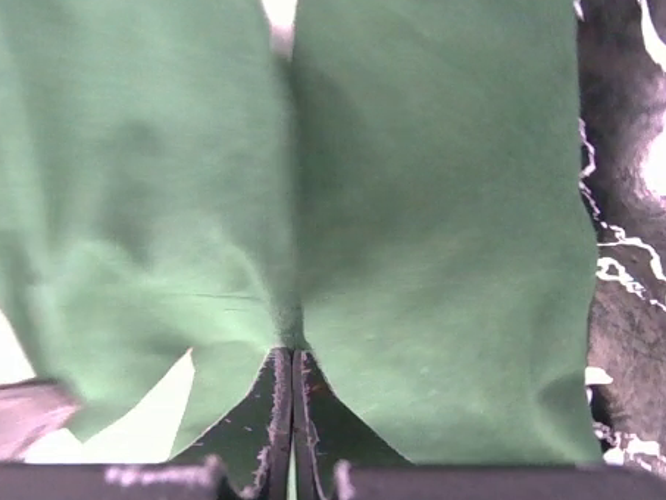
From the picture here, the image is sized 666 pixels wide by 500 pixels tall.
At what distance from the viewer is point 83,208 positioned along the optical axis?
21.0 centimetres

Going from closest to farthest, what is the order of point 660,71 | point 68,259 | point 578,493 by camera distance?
point 578,493
point 660,71
point 68,259

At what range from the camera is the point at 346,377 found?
195 mm

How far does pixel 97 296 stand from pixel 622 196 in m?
0.18

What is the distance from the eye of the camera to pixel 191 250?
201mm

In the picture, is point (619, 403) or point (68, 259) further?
point (68, 259)

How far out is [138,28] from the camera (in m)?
0.18

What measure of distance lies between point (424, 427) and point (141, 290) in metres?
0.11

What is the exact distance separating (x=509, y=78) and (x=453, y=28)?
1.9cm

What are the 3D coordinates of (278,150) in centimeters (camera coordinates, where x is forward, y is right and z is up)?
(17.6, -1.7, 3.0)

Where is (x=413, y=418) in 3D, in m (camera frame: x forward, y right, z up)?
(0.191, 0.027, -0.057)

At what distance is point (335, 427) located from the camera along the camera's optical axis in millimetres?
93

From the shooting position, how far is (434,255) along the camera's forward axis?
171mm

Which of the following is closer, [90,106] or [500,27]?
[500,27]

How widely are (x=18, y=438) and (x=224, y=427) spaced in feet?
0.57

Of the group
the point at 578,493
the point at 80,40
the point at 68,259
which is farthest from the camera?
the point at 68,259

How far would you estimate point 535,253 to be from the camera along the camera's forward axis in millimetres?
158

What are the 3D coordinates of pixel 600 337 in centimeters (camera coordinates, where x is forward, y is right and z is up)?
(16.2, 7.4, -2.4)

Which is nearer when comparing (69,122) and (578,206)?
(578,206)

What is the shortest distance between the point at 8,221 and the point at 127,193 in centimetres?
6.8

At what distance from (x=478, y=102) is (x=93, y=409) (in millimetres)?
193

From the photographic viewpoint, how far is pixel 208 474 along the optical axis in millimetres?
35

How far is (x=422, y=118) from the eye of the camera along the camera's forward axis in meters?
0.16
